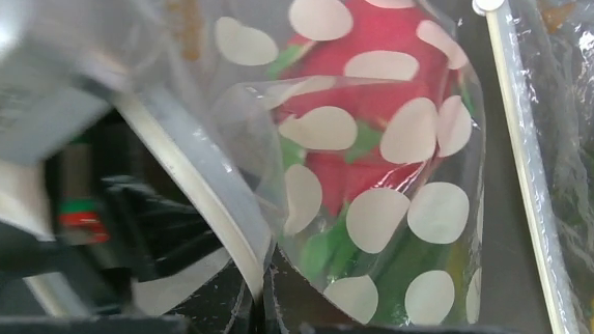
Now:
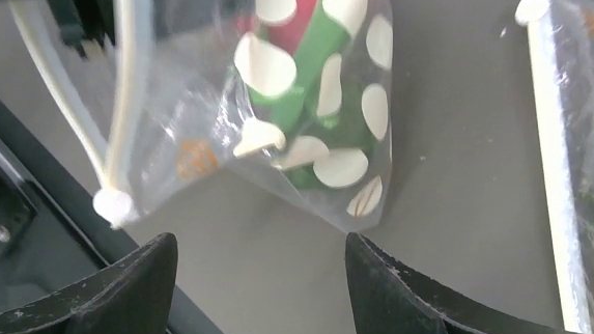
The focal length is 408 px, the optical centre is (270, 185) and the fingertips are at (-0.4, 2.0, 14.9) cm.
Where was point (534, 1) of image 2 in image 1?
out of view
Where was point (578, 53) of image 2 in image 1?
[540, 45]
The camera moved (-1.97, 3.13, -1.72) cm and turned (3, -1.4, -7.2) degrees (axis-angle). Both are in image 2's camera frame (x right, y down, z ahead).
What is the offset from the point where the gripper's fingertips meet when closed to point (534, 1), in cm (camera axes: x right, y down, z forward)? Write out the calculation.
Match in image 1: out of view, so can't triangulate
Depth ≈ 24.9 cm
Right of the camera ≈ 16.4 cm
Down from the camera ≈ -11.4 cm
From the fingertips = (right, down, depth) - fingertips = (16.4, -11.4, 24.9) - (-0.4, 2.0, 14.9) = (16.8, -13.4, 10.0) cm
Would the fingertips close on that exact spot? no
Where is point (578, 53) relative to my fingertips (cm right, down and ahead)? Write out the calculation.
Match in image 1: (540, 45)
Lens distortion: small
Corrected for the turn = (540, 45) rotated by (-3, 1.4, 7.2) degrees = (565, 102)
Shift in y = 102 - 53 = 49 px
Pixels from centre = 102 - 185 = -83 px
Depth = (focal length × move down - pixels from centre × move ahead) / shift = (408 × 3.13 - (-83) × (-1.72)) / 49 = (1277.04 - 142.76) / 49 = 1134.28 / 49 = 23.1 cm
Right of the camera ≈ 17.7 cm
Down from the camera ≈ -7.6 cm
From the fingertips = (right, down, depth) - fingertips = (17.7, -7.6, 23.1) - (-0.4, 2.0, 14.9) = (18.1, -9.6, 8.2) cm
Would the fingertips close on that exact spot? no
